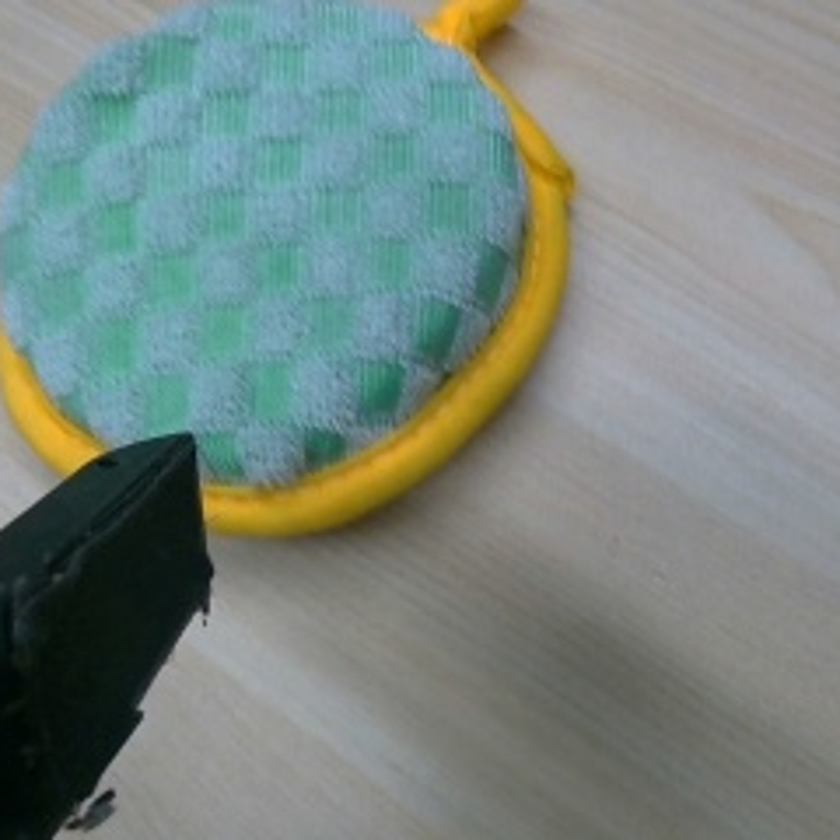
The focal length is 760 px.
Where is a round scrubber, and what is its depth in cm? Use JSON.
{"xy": [281, 229], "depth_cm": 14.3}
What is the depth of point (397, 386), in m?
0.136
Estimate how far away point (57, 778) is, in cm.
6.3
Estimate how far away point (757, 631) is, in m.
0.149
